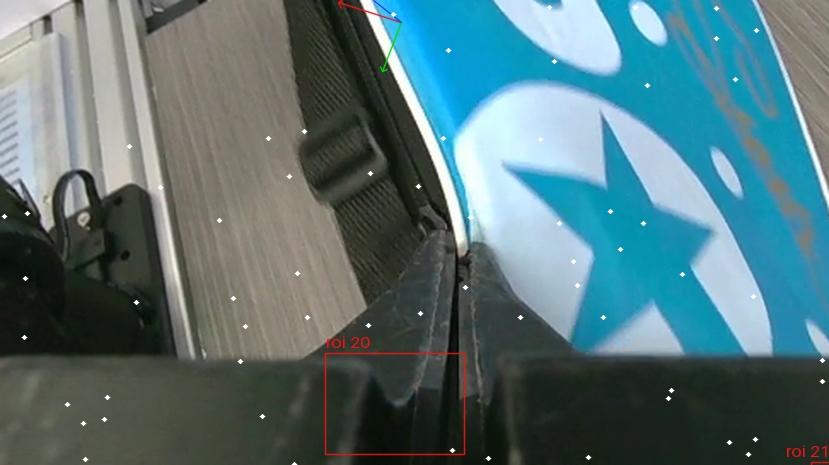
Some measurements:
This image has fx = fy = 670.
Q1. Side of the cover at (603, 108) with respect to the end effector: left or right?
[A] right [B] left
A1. [A] right

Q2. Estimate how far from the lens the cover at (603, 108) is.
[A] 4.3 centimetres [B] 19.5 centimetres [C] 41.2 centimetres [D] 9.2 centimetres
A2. [B] 19.5 centimetres

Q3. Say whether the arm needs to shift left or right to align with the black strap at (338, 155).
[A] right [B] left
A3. [B] left

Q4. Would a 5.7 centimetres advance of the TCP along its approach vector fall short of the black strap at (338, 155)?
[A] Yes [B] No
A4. [B] No

